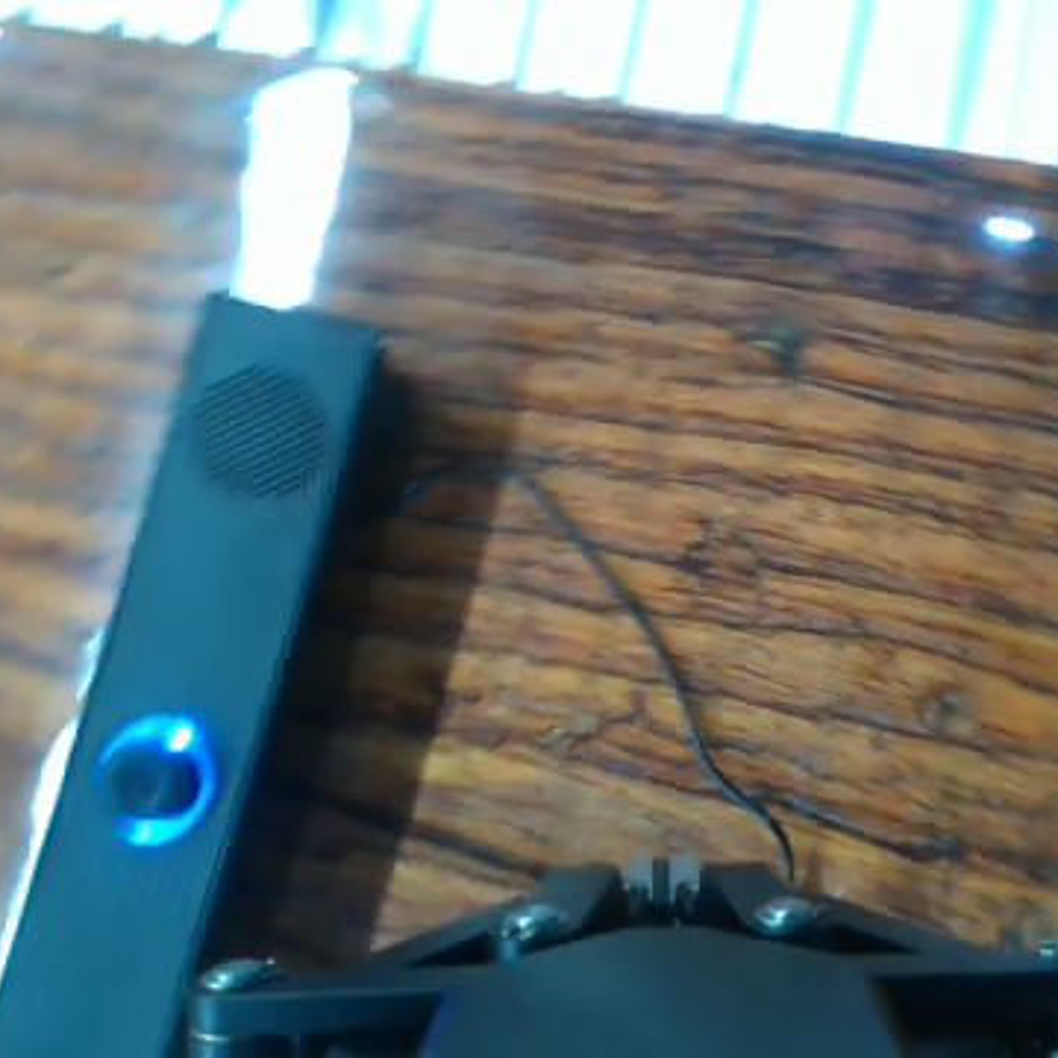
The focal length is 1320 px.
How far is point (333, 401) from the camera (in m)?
0.421
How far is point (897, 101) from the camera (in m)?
0.464
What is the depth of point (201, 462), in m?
0.421
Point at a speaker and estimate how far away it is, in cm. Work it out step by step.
Pixel: (268, 454)
Edges: (95, 668), (266, 721)
Apparent size = √((266 − 95)² + (721 − 668)²) = 179 px
Real size ≈ 5.7 cm
Depth = focal length × real size ÷ apparent size = 1320 × 5.7 ÷ 179 = 42.0 cm
